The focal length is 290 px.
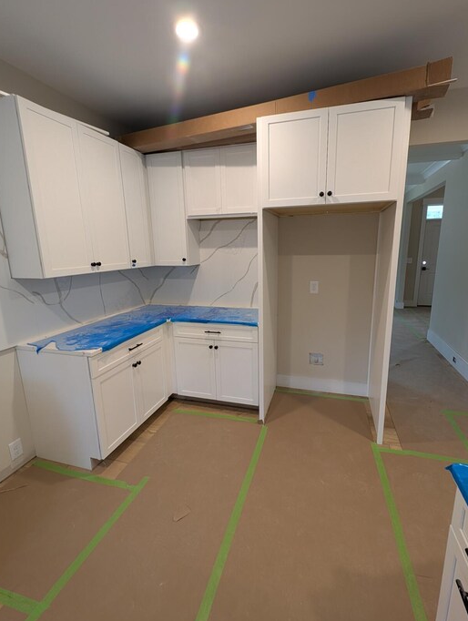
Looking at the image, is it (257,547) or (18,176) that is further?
(18,176)

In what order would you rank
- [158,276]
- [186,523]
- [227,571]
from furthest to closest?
[158,276], [186,523], [227,571]

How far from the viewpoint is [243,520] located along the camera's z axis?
172cm

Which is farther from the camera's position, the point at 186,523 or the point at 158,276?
the point at 158,276

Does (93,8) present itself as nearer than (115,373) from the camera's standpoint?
Yes

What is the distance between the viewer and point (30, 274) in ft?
6.50

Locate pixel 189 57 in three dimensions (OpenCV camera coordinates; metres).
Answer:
(-0.29, -1.69, 1.93)

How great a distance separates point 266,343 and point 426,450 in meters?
1.48

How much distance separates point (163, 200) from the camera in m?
2.84

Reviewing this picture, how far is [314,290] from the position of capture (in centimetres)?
291

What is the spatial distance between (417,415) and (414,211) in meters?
5.95

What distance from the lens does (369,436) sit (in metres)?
2.36

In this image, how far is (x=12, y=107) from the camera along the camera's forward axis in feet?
5.82

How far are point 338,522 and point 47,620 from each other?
1.46m

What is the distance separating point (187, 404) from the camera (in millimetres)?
2966

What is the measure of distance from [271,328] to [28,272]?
191cm

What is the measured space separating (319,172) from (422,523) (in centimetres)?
227

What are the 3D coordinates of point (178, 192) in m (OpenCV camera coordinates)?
(-0.51, -1.12, 2.77)

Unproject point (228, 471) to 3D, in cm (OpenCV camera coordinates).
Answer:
(-3, 114, 209)

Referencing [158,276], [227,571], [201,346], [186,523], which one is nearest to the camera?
[227,571]

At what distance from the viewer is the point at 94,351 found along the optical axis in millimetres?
1952

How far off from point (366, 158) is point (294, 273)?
1.26 metres

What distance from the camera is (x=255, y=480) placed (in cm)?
200
